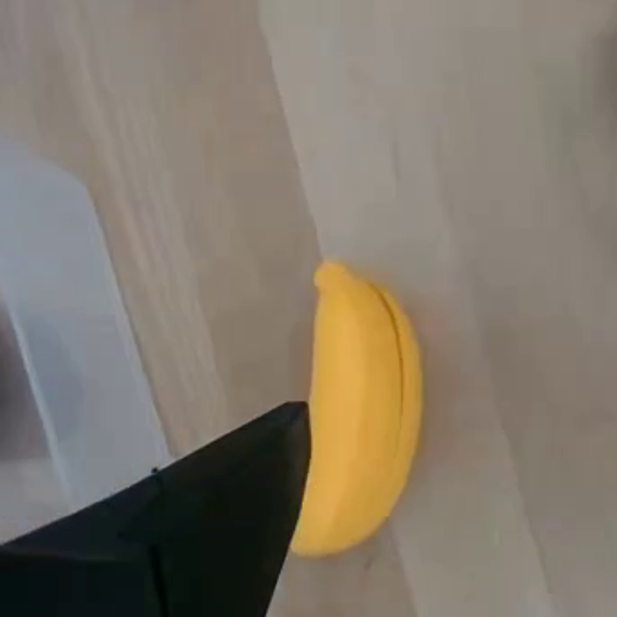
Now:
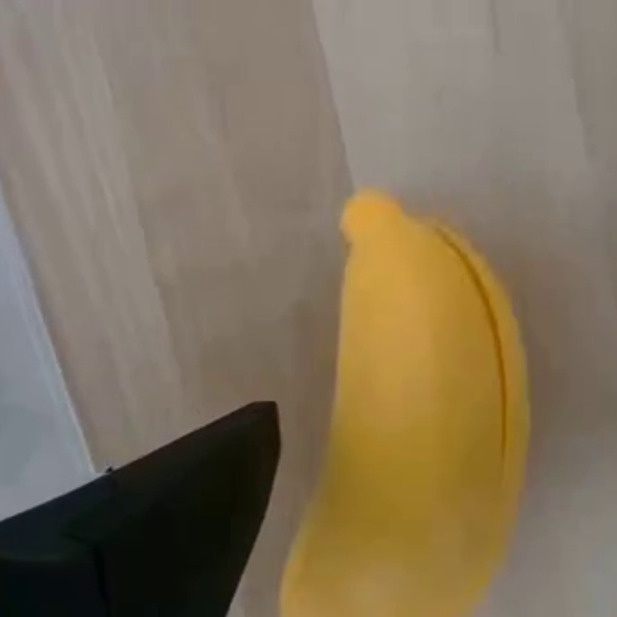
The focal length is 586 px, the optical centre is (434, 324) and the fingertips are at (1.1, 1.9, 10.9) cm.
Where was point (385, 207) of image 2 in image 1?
[339, 270]
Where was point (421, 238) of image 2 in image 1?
[361, 291]
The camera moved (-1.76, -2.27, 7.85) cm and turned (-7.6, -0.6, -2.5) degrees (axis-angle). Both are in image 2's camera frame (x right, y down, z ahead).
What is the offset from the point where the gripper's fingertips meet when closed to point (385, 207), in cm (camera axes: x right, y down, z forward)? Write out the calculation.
In image 1: (339, 270)
Lens distortion: small
With the camera's turn undone = (339, 270) rotated by (7.6, 0.6, 2.5) degrees = (348, 186)
Shift in x = 348 - 385 = -37 px
Pixels from centre = 348 - 434 = -86 px
Depth = (focal length * move right - pixels from centre * move ahead) / shift = (586 * (-1.76) - (-86) * 7.85) / (-37) = (-1031.36 - (-675.1)) / (-37) = -356.26 / (-37) = 9.6 cm
Right of the camera = (x - centre x) * depth / focal length = (385 - 434) * 9.6 / 586 = -0.8 cm
Down from the camera = (y - centre y) * depth / focal length = (207 - 324) * 9.6 / 586 = -1.9 cm
From the fingertips = (right, down, depth) - fingertips = (-0.8, -1.9, 9.6) - (1.1, 1.9, 10.9) = (-1.9, -3.8, -1.3) cm
Would closing now pinch that exact spot? no
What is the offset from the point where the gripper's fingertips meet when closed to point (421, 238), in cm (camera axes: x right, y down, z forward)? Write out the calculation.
In image 1: (361, 291)
Lens distortion: small
With the camera's turn undone = (361, 291) rotated by (7.6, 0.6, 2.5) degrees = (369, 209)
Shift in x = 369 - 421 = -52 px
Pixels from centre = 369 - 434 = -65 px
Depth = (focal length * move right - pixels from centre * move ahead) / shift = (586 * (-1.76) - (-65) * 7.85) / (-52) = (-1031.36 - (-510.25)) / (-52) = -521.11 / (-52) = 10.0 cm
Right of the camera = (x - centre x) * depth / focal length = (421 - 434) * 10.0 / 586 = -0.2 cm
Down from the camera = (y - centre y) * depth / focal length = (238 - 324) * 10.0 / 586 = -1.5 cm
From the fingertips = (right, down, depth) - fingertips = (-0.2, -1.5, 10.0) - (1.1, 1.9, 10.9) = (-1.3, -3.4, -0.9) cm
Would closing now pinch that exact spot? no
